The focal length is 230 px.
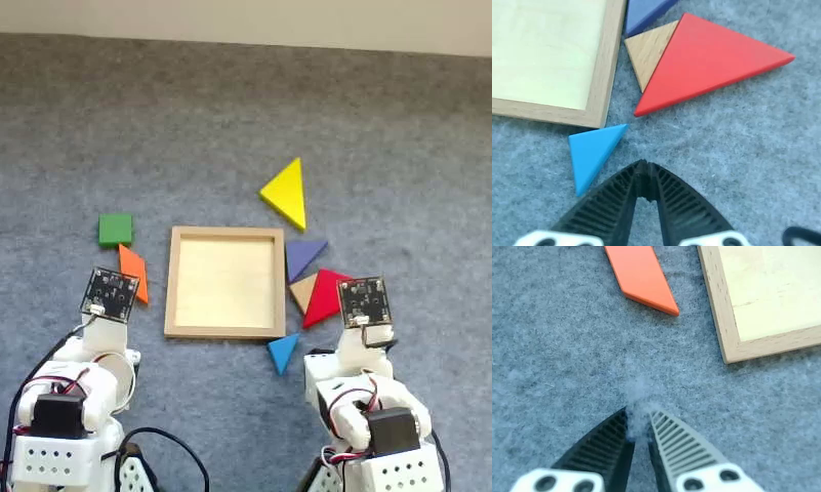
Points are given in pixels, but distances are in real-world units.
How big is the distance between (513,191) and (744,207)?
13.2cm

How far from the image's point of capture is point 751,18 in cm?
14.2

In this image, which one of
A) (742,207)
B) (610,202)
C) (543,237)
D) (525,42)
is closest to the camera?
(543,237)

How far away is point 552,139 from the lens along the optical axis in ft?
0.46

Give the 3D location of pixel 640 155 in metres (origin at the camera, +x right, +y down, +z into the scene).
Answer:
(-0.013, 0.019, 0.135)

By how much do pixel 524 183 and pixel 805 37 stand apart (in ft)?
0.61

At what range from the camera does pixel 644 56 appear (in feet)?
0.44

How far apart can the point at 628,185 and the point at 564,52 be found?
0.09m

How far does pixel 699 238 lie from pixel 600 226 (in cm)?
3.3

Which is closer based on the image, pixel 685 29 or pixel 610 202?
pixel 610 202

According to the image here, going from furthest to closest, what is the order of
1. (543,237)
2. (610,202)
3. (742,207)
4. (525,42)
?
(525,42) → (742,207) → (610,202) → (543,237)

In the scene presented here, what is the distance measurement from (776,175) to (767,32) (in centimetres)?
8.4

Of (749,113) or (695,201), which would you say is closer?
(695,201)

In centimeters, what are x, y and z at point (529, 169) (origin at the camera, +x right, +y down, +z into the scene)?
(-7.8, 2.7, 13.7)

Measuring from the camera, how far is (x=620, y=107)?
5.50 inches

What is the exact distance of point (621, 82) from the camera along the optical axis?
0.14m

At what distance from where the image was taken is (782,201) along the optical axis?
12.5cm

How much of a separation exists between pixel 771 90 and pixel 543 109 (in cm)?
13.1

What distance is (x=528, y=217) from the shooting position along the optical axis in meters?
0.13

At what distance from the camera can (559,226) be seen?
0.08 meters

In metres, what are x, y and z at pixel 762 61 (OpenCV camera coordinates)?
(0.055, -0.034, 0.127)

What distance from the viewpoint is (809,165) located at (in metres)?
0.13

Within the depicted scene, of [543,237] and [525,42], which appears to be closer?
[543,237]
